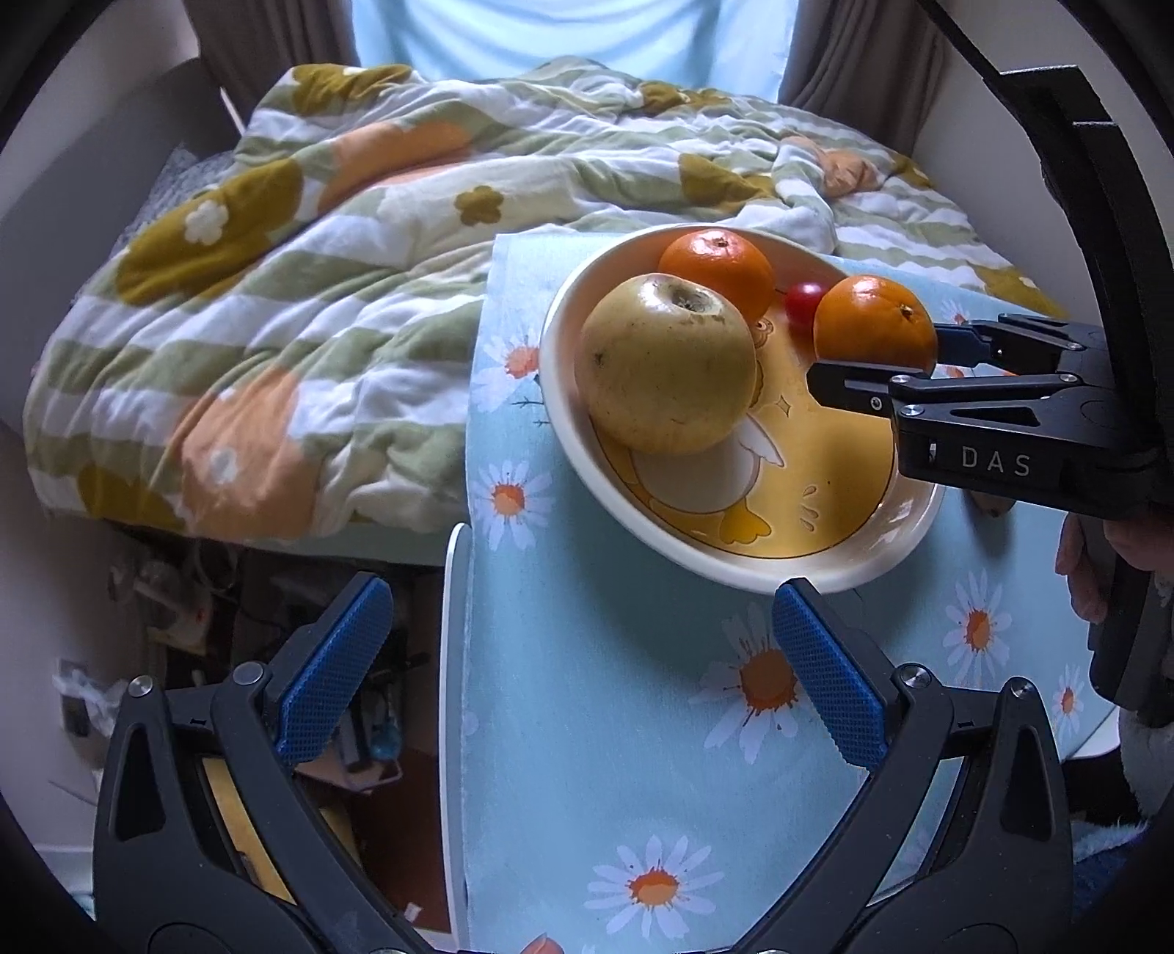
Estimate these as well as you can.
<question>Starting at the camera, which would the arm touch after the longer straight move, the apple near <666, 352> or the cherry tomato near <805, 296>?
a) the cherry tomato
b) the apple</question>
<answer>a</answer>
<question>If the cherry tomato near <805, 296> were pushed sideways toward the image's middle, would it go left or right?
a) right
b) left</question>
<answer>b</answer>
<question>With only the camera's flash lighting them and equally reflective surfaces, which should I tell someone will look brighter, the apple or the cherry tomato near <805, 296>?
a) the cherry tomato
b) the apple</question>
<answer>b</answer>
